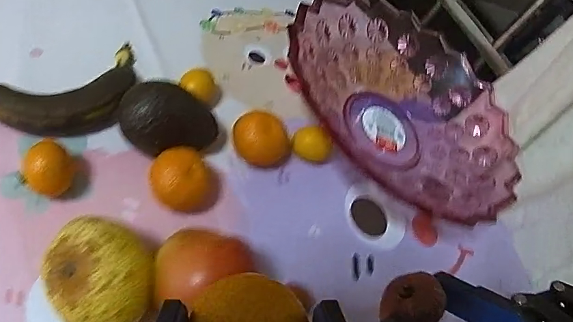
Euclidean distance the avocado at 161,115 to the red apple at 195,257:
112 mm
farther from lens, the avocado at 161,115 or the red apple at 195,257:
The avocado
gripper opening for the avocado at 161,115:
68 mm
